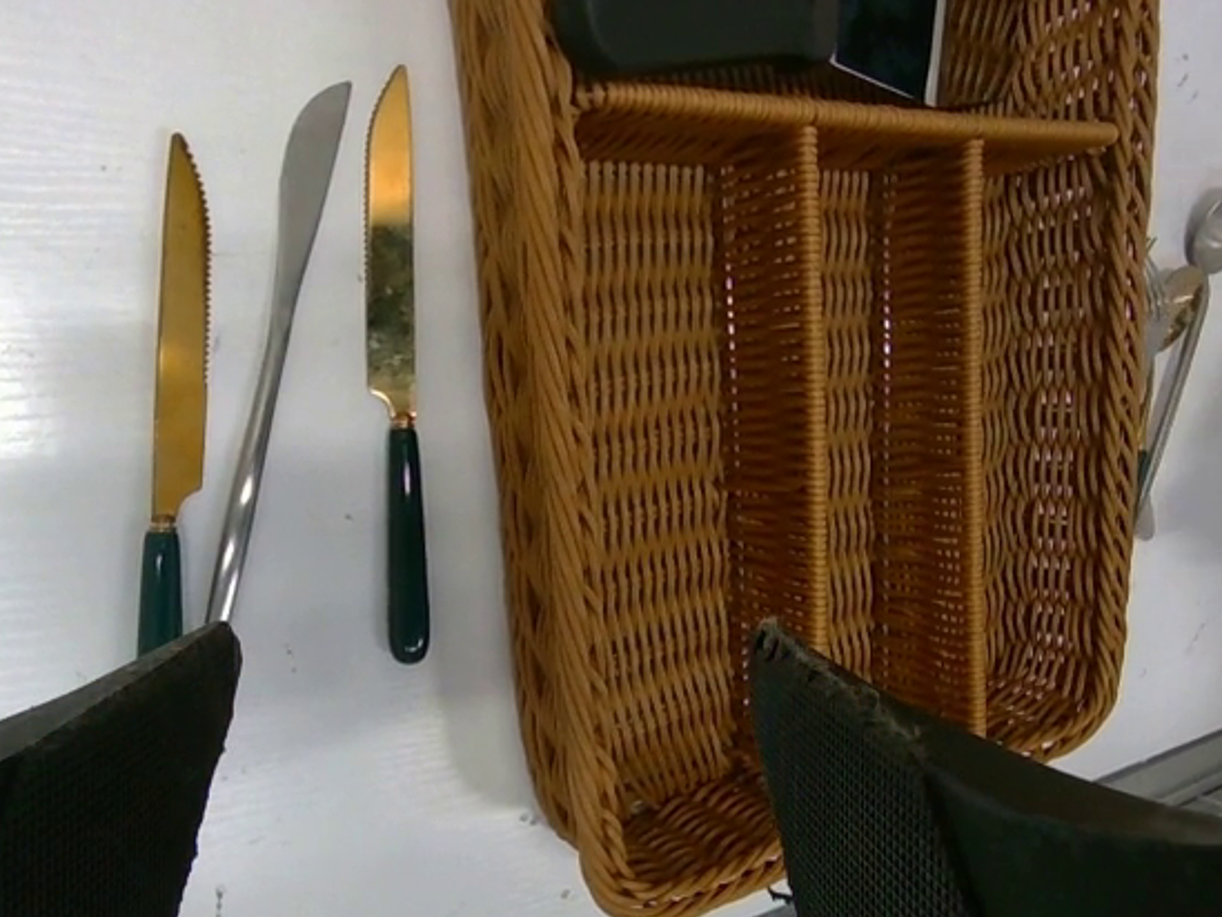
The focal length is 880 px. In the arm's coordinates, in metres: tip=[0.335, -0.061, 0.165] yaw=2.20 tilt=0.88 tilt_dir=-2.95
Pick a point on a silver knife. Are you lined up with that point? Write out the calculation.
Silver knife: pixel (268, 379)
Spot straight below the gripper: (292, 545)
Error right in the picture ≈ -0.008 m
Error up in the picture ≈ 0.052 m
Picture right, in the arm's axes = (cos(yaw), sin(yaw)) = (cos(2.20), sin(2.20)) = (-0.589, 0.808)
Picture up, in the arm's axes = (-sin(yaw), cos(yaw)) = (-0.808, -0.589)
Move = error right × picture right + error up × picture up = -0.008 × (-0.589, 0.808) + 0.052 × (-0.808, -0.589) = (-0.037, -0.037) m
Target = tip + move = (0.335, -0.061) + (-0.037, -0.037) = (0.298, -0.098) m
Length of the move = √((-0.037)² + (-0.037)²) = 0.052 m
Lined up (within 0.02 m)? 0.052 ≥ 0.02, so no
